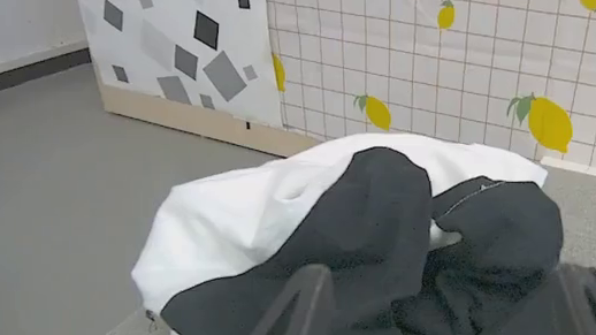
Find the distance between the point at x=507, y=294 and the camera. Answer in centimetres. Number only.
26.8

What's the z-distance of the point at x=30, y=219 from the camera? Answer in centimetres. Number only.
120.6

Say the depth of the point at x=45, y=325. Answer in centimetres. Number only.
92.0

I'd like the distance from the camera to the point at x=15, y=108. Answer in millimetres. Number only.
1734

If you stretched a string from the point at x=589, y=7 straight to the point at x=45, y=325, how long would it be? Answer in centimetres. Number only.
96.3

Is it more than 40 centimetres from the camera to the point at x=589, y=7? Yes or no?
yes

